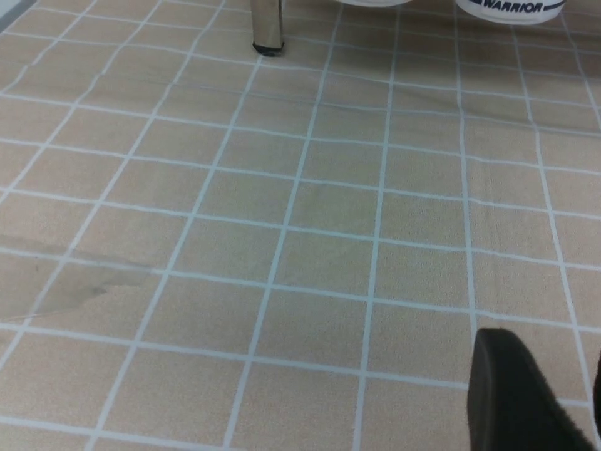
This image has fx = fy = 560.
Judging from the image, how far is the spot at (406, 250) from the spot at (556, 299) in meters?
0.073 meters
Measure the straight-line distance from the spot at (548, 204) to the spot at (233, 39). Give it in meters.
0.255 meters
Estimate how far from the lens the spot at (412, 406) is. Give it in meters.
0.217 meters
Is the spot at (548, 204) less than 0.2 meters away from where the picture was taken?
No
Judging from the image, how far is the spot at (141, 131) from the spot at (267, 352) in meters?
0.171 meters
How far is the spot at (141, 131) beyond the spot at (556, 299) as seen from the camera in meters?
0.085 meters
